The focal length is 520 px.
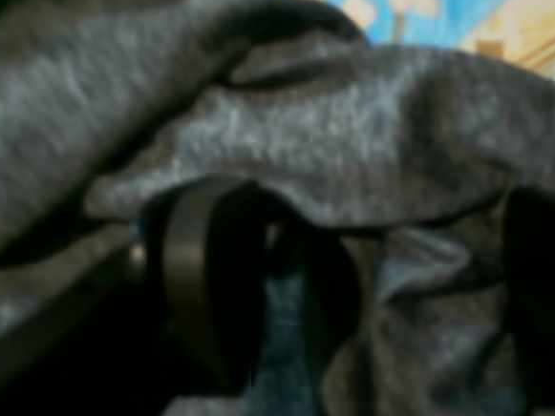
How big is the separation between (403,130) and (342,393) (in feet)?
0.177

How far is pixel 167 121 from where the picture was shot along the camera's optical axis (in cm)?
12.6

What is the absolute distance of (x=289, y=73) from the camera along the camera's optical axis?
11.8 centimetres

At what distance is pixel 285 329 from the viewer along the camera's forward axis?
0.348 feet

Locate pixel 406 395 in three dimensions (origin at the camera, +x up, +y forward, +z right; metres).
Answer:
(-0.037, 0.098, 0.025)

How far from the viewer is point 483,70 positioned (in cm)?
10.3

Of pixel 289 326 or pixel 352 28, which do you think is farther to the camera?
pixel 352 28

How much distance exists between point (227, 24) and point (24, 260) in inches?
2.78

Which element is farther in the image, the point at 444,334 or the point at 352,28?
the point at 352,28

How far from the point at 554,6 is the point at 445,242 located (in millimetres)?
81

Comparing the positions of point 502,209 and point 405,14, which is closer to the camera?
point 502,209

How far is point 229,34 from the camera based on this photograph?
122 mm

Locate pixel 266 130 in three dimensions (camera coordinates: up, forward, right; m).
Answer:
(0.016, 0.116, -0.002)

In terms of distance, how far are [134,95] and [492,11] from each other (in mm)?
95

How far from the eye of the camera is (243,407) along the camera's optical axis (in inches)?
4.18

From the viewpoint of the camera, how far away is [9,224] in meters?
0.127

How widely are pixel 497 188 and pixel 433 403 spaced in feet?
0.146

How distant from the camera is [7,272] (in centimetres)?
13.1

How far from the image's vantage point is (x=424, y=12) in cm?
14.5

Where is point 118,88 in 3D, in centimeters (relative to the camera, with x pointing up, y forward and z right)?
(2.6, 12.4, -3.3)
